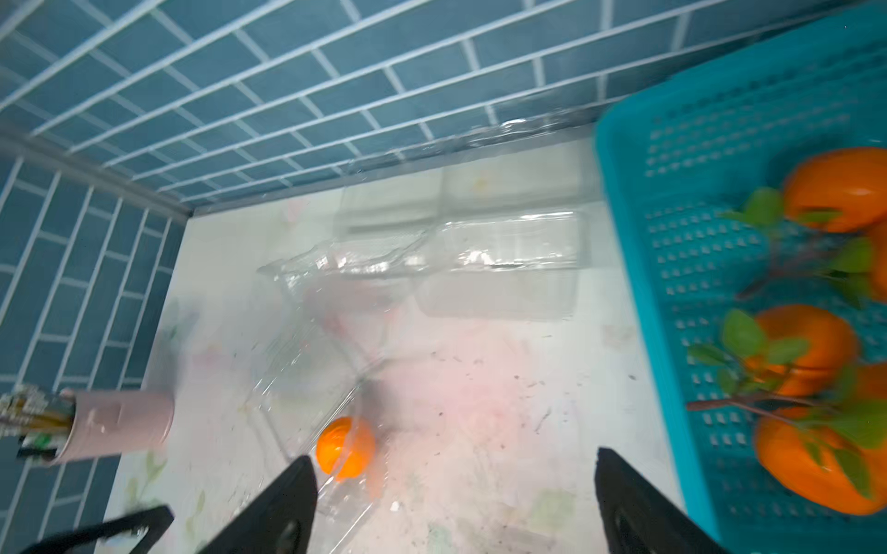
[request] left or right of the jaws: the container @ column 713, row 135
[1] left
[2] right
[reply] 2
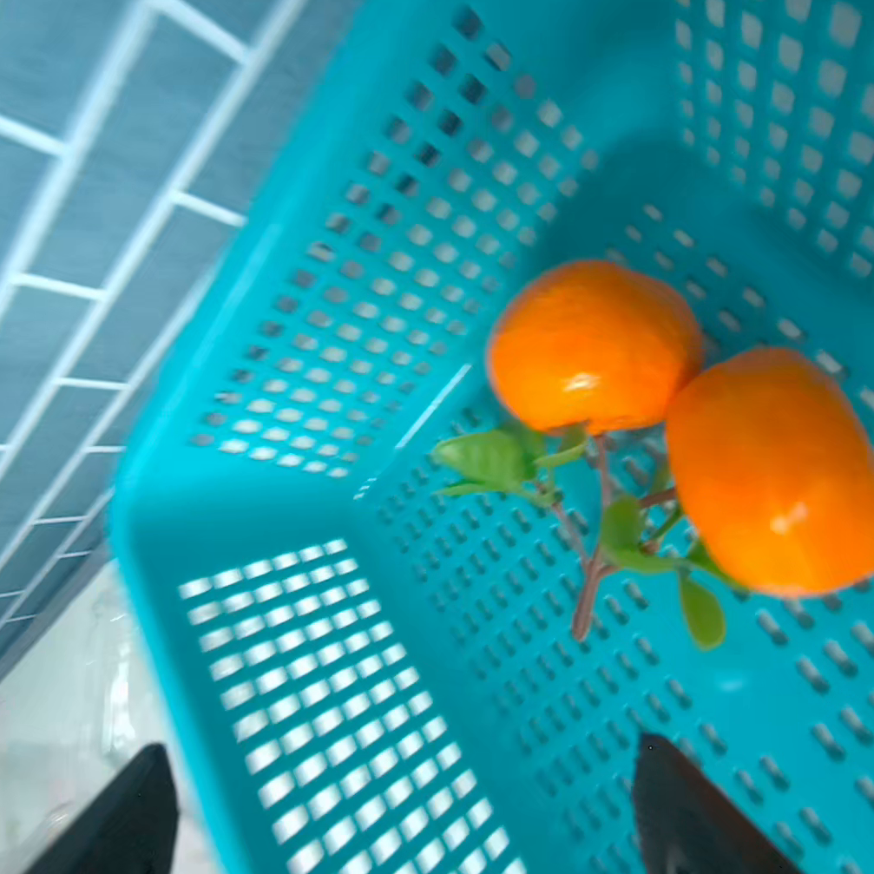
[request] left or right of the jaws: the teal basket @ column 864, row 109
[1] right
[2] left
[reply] 1
